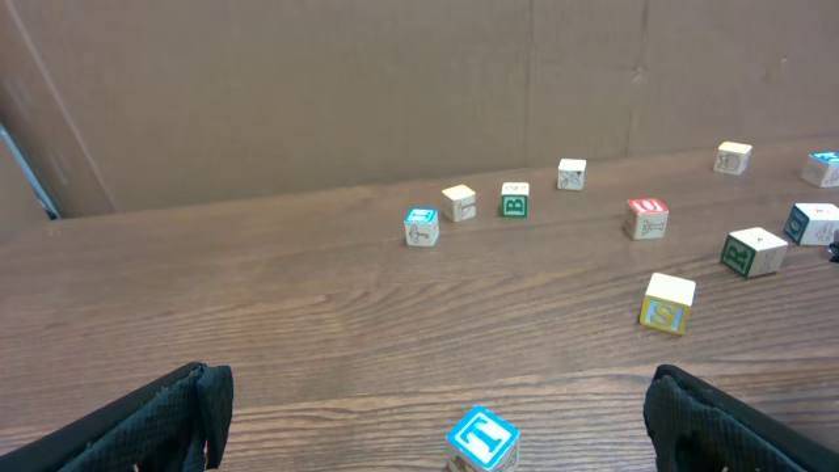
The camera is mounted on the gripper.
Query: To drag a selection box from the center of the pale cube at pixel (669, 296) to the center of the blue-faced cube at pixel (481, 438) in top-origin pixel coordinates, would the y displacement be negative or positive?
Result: positive
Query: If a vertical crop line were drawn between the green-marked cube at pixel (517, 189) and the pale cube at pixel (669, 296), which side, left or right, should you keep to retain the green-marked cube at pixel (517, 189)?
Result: left
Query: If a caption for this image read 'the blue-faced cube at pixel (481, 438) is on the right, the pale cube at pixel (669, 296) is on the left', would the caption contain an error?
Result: yes
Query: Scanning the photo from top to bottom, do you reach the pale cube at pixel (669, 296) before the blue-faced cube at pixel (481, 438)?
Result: yes
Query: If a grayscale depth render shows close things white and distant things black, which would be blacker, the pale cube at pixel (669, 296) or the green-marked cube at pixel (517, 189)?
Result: the green-marked cube
